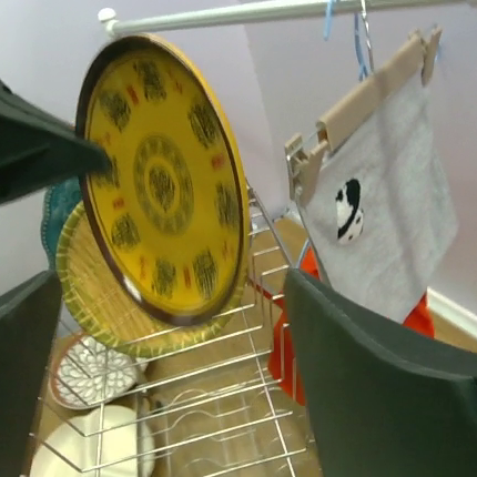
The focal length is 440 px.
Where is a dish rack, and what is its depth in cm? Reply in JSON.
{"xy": [221, 419], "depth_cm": 69.3}
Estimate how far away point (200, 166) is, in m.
0.211
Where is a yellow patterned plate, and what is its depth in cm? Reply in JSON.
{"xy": [166, 213], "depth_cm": 24.5}
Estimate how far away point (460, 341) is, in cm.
68.6
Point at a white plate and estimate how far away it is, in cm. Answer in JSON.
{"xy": [50, 469], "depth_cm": 66.8}
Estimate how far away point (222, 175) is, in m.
0.197
